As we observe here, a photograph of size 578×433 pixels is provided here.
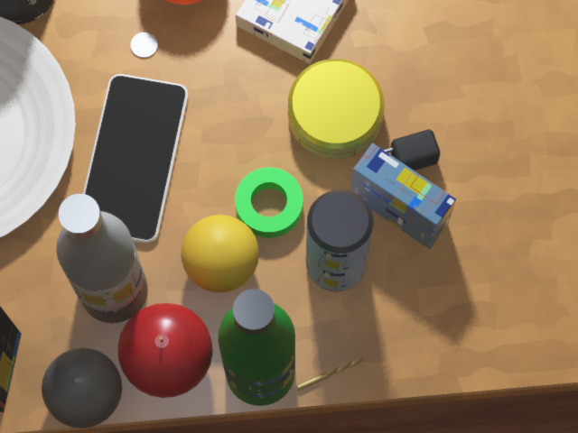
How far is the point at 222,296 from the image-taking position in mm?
1380

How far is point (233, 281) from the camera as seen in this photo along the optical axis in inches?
52.60

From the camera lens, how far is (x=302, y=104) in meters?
1.394

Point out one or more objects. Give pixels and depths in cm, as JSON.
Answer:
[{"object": "phone", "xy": [136, 152], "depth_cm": 141.0}]

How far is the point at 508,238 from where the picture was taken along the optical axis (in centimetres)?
139.4

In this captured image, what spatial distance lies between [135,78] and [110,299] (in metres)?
0.236

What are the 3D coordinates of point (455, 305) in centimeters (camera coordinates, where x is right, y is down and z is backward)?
(14.5, 7.7, -137.7)

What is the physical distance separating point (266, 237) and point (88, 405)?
8.75 inches

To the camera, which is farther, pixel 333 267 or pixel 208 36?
pixel 208 36

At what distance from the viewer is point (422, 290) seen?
138.1cm

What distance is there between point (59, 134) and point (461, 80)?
36.5 cm

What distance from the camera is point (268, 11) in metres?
1.429

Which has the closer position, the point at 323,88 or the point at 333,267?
the point at 333,267

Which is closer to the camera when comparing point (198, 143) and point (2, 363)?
point (2, 363)

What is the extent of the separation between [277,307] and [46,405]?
8.89 inches

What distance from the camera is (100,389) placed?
1.296 metres

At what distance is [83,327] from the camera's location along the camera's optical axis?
137.3 centimetres

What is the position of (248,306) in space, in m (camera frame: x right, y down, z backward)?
(-0.029, 0.065, -1.140)
